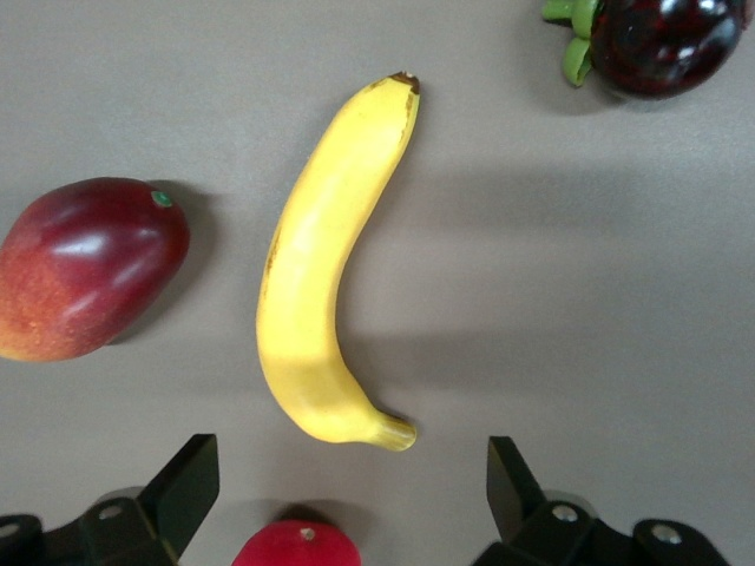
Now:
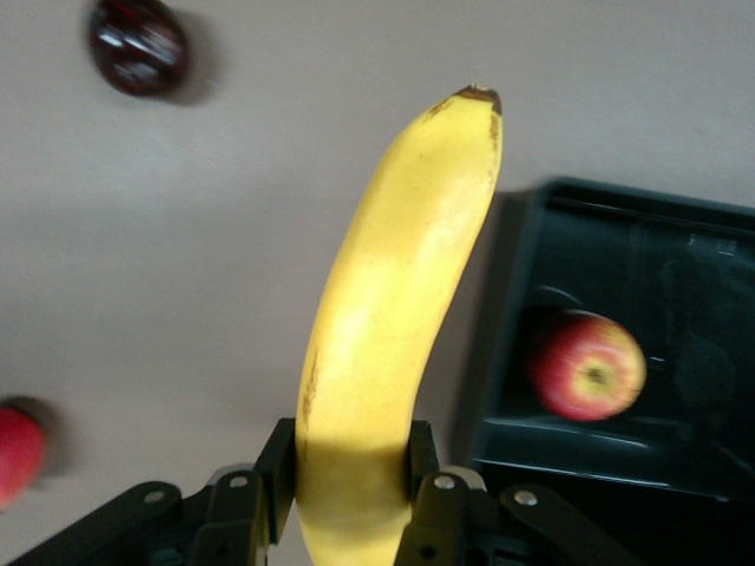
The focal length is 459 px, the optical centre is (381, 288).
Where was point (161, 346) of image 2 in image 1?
[535, 442]
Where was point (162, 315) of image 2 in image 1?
[546, 402]
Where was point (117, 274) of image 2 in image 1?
[495, 345]
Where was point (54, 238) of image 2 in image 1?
[415, 294]
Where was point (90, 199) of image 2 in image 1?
[477, 242]
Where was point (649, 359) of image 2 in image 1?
out of view
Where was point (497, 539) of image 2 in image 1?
on the gripper
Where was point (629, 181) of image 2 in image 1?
out of view
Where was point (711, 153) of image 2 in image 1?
out of view
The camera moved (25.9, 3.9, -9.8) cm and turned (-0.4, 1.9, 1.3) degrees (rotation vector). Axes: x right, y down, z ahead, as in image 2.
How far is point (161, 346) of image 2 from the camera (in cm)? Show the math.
Match in image 1: (535, 442)
Lens distortion: small
Without the rotation = (535, 442) rotated by (0.4, -1.9, -1.3) degrees = (521, 434)
Shift in x = 521 - 161 = 360 px
Pixels from centre = 521 - 381 = 140 px
Depth = (focal length * move right - pixels from centre * move ahead) / shift = (459 * 25.9 - 140 * (-9.8)) / 360 = (11888.1 - (-1372)) / 360 = 13260.1 / 360 = 36.8 cm
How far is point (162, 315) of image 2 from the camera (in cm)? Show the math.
Match in image 1: (546, 402)
Lens distortion: small
Without the rotation = (546, 402) rotated by (0.4, -1.9, -1.3) degrees = (531, 394)
Shift in x = 531 - 162 = 369 px
Pixels from centre = 531 - 381 = 150 px
Depth = (focal length * move right - pixels from centre * move ahead) / shift = (459 * 25.9 - 150 * (-9.8)) / 369 = (11888.1 - (-1470)) / 369 = 13358.1 / 369 = 36.2 cm
